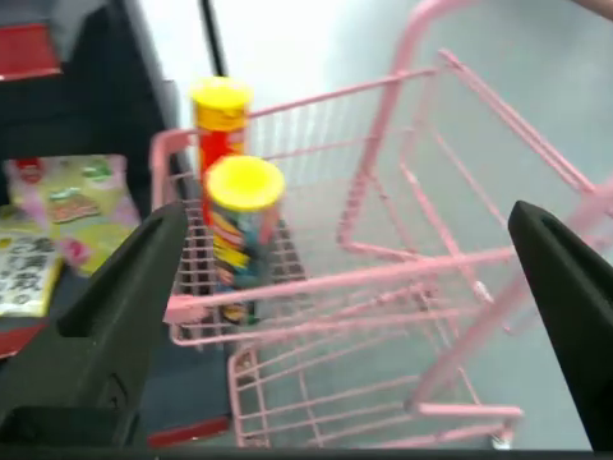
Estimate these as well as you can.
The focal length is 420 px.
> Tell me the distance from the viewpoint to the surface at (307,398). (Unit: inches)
40.1 inches
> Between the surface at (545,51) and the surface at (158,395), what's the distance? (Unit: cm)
264.4 centimetres
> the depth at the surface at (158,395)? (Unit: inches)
37.6 inches
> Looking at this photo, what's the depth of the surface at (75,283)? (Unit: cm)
68.4 centimetres
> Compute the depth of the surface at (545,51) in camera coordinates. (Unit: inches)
94.3 inches
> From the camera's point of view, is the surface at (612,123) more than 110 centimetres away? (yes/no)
yes
